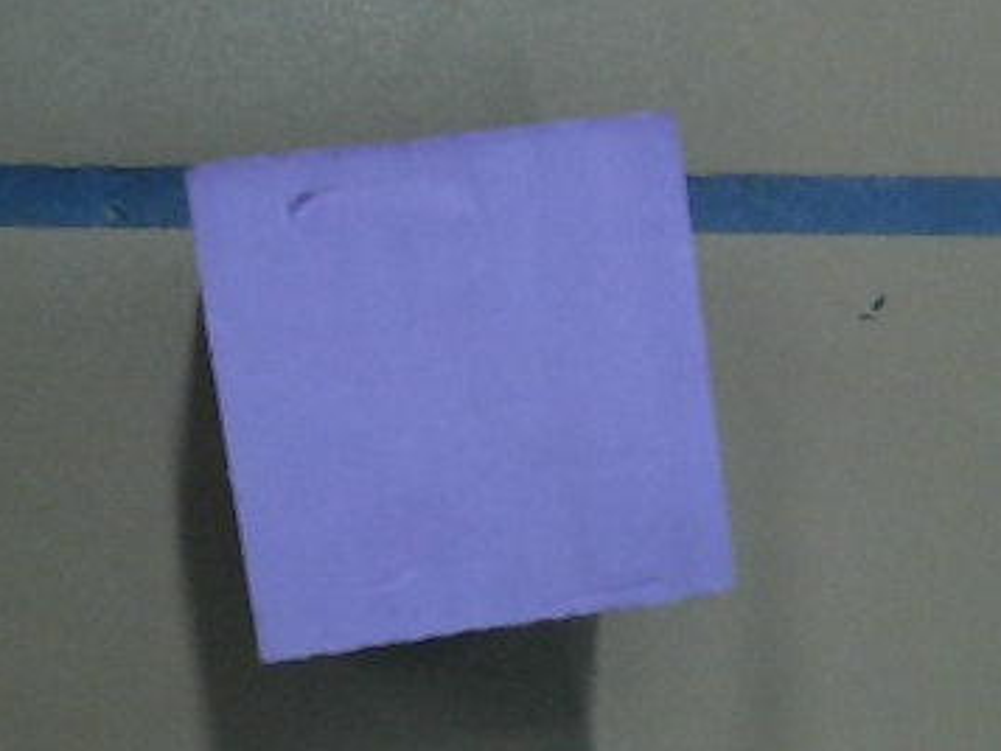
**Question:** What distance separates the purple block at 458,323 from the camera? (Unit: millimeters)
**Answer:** 156

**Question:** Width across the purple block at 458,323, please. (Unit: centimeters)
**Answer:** 5.9

